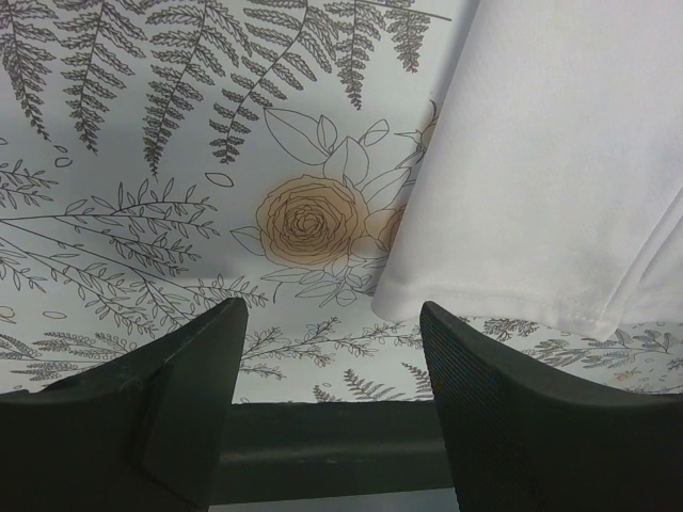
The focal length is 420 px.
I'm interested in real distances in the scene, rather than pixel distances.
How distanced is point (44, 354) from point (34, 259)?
52 millimetres

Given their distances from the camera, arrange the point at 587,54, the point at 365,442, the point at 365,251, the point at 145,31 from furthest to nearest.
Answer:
the point at 365,442, the point at 365,251, the point at 587,54, the point at 145,31

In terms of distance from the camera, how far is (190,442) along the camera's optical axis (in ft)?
0.319

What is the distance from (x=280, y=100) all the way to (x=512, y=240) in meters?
0.109

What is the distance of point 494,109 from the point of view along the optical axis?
0.135m

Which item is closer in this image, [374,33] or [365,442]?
[374,33]

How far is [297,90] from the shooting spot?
122 millimetres

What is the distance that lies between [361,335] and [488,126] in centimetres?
10.6

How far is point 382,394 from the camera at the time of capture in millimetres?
231

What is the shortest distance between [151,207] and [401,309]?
0.111m

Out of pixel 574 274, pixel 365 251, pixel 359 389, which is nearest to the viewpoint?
pixel 365 251

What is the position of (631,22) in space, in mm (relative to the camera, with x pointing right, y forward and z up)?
(89, 124, 71)

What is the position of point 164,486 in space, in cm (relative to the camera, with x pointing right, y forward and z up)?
(-3.4, 8.3, -4.5)

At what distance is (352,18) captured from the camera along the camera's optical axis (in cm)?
11.2

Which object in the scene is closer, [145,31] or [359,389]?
[145,31]

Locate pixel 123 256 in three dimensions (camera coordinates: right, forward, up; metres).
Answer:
(-0.075, 0.150, 0.001)

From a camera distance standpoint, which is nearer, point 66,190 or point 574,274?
point 66,190

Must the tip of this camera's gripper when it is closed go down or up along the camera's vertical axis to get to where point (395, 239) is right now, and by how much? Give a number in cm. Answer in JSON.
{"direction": "up", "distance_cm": 2.6}

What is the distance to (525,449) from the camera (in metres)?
0.067

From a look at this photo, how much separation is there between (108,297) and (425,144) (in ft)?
0.427

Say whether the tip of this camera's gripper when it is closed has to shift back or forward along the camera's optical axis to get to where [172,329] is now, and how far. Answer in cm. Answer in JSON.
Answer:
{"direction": "forward", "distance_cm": 2.6}

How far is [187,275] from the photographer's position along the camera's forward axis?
159 mm

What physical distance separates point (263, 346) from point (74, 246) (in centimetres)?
8.7

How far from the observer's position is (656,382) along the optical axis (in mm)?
271

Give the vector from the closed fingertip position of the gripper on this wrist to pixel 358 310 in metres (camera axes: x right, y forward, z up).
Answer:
(0.012, 0.036, -0.005)

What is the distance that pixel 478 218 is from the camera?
0.162 meters

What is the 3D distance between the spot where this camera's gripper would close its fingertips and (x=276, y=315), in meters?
0.038
